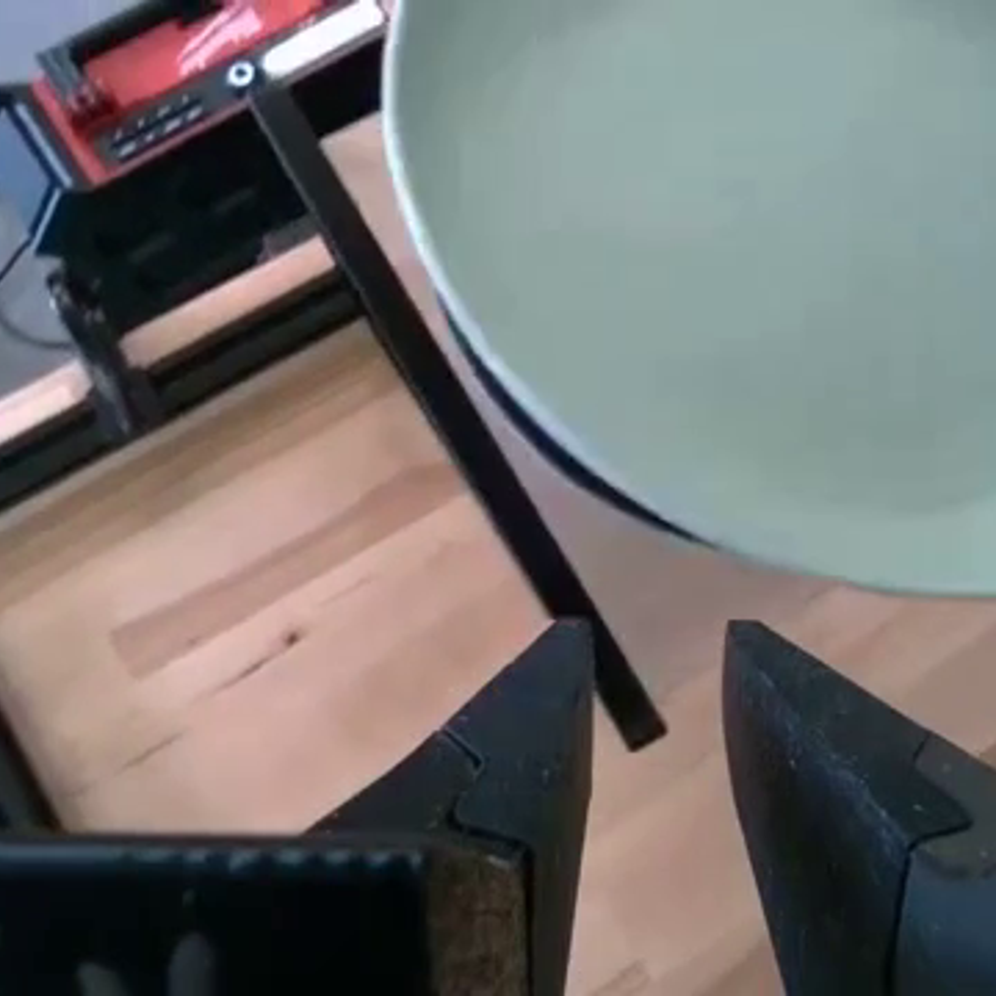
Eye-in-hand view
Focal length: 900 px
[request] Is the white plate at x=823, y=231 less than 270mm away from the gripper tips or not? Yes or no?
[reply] yes
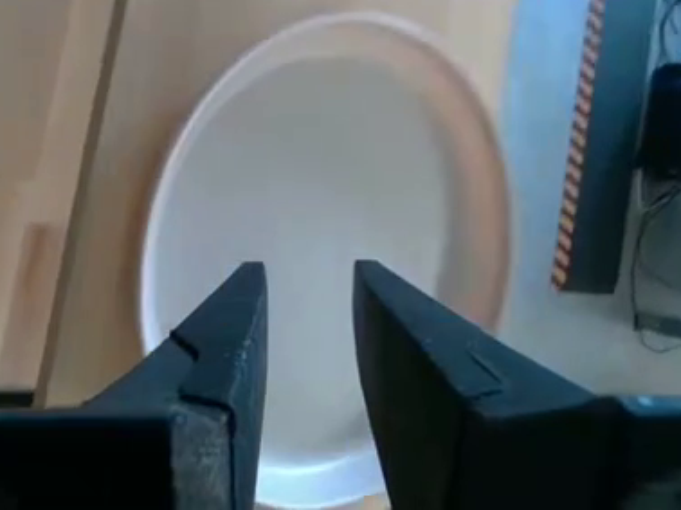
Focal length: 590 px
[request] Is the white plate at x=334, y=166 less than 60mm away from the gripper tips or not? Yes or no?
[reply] no
